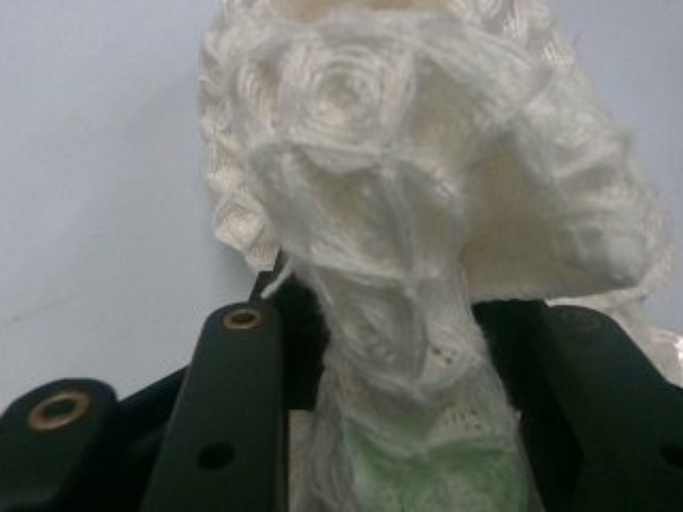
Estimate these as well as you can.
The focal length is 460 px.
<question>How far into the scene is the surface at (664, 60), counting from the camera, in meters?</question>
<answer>0.152 meters, roughly.</answer>
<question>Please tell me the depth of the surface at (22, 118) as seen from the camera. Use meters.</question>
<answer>Around 0.137 meters.</answer>
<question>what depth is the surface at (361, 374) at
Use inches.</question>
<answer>2.8 inches or so.</answer>
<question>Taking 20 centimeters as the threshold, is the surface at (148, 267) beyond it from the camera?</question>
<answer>no</answer>
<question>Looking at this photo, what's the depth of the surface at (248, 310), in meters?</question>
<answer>It's about 0.081 meters away.</answer>
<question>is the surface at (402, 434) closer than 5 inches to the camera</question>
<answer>yes</answer>
